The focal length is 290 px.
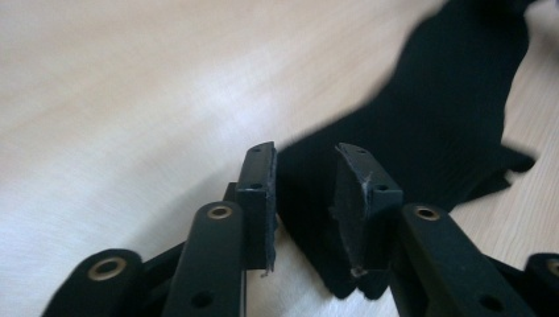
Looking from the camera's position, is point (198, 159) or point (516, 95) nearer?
point (198, 159)

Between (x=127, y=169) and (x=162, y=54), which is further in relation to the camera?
(x=162, y=54)

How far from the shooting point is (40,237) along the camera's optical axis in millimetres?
105

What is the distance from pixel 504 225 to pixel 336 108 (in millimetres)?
116

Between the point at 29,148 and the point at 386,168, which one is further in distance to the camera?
the point at 386,168

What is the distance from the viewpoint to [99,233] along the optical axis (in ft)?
0.36

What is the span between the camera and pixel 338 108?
0.17 meters

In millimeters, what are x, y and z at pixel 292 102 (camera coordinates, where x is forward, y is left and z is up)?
(164, -8, 32)

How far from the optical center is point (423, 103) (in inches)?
7.51

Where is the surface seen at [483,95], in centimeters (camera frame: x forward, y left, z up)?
(21.3, -15.4, 4.7)

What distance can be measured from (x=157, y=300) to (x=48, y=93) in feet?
0.41

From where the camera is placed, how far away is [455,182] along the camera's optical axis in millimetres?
162

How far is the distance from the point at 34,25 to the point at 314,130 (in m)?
0.15

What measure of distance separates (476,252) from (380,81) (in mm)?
154

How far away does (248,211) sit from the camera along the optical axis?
77 mm

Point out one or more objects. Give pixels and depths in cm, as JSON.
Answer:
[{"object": "black sock", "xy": [422, 124], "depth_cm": 18.1}]

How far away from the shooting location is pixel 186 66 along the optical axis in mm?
157

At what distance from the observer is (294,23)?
198mm
